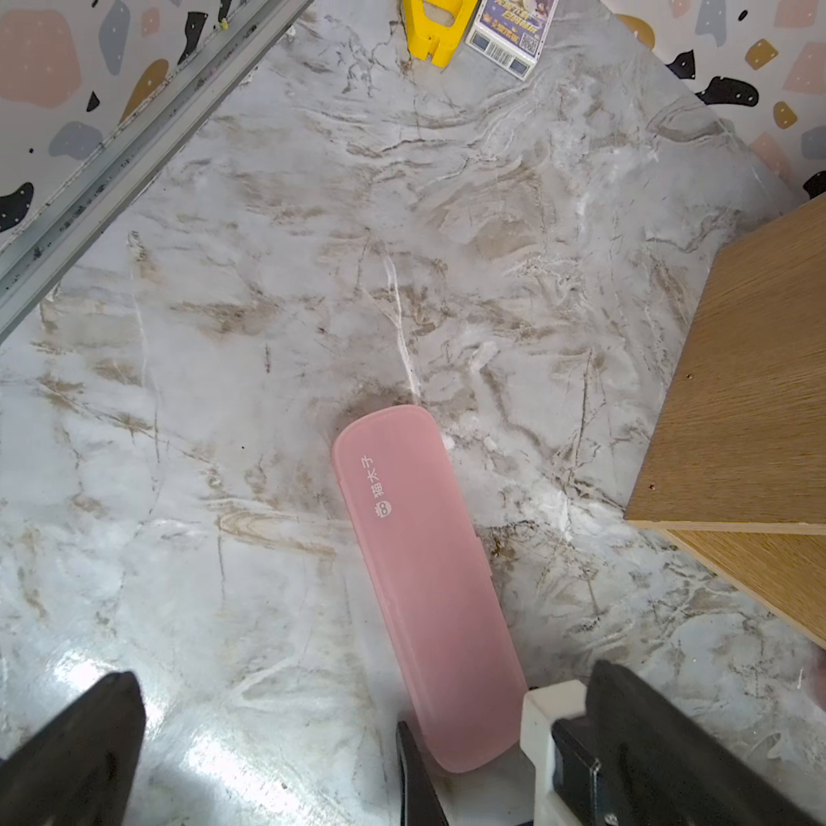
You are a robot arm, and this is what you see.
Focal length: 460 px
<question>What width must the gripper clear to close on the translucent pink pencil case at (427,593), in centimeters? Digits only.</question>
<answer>7.3</answer>
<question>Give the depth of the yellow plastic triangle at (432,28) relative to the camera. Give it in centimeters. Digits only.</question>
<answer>36.2</answer>
